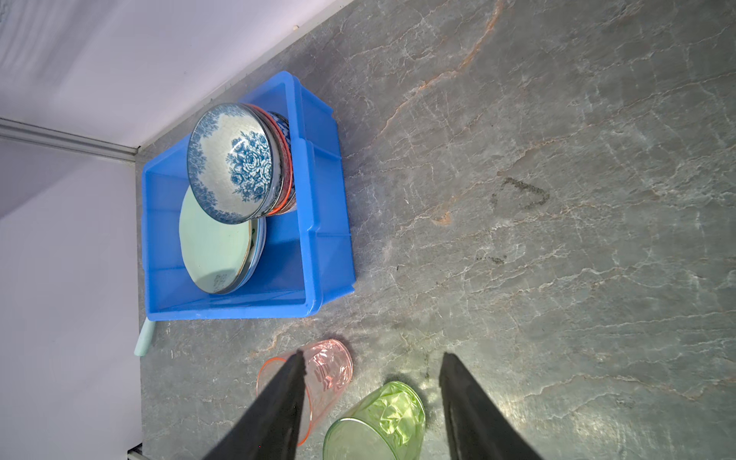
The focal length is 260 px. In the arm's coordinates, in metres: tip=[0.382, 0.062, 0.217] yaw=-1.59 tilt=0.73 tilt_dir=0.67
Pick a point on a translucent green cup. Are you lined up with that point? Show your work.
Translucent green cup: at (379, 430)
Going straight down, the gripper lands at: (465, 285)
Offset right in the picture ≈ -0.059 m
Offset up in the picture ≈ -0.108 m
Picture right, in the arm's axes = (cos(yaw), sin(yaw)) = (cos(-1.59), sin(-1.59)) = (-0.019, -1.000)
Picture up, in the arm's axes = (-sin(yaw), cos(yaw)) = (1.000, -0.019)
Move = offset right × picture right + offset up × picture up = -0.059 × (-0.019, -1.000) + (-0.108) × (1.000, -0.019) = (-0.107, 0.061) m
New position = tip + move = (0.382, 0.062) + (-0.107, 0.061) = (0.275, 0.123) m
Length of the move = √((-0.107)² + 0.061²) = 0.123 m
Lined up (within 0.02 m)? 0.123 ≥ 0.02, so no
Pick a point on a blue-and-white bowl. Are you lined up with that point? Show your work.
Blue-and-white bowl: at (234, 166)
Going straight down, the gripper lands at: (465, 285)
Offset right in the picture ≈ -0.254 m
Offset up in the picture ≈ 0.129 m
Picture right, in the arm's axes = (cos(yaw), sin(yaw)) = (cos(-1.59), sin(-1.59)) = (-0.019, -1.000)
Picture up, in the arm's axes = (-sin(yaw), cos(yaw)) = (1.000, -0.019)
Move = offset right × picture right + offset up × picture up = -0.254 × (-0.019, -1.000) + 0.129 × (1.000, -0.019) = (0.134, 0.252) m
New position = tip + move = (0.382, 0.062) + (0.134, 0.252) = (0.516, 0.314) m
Length of the move = √(0.134² + 0.252²) = 0.285 m
Lined up (within 0.02 m)? 0.285 ≥ 0.02, so no
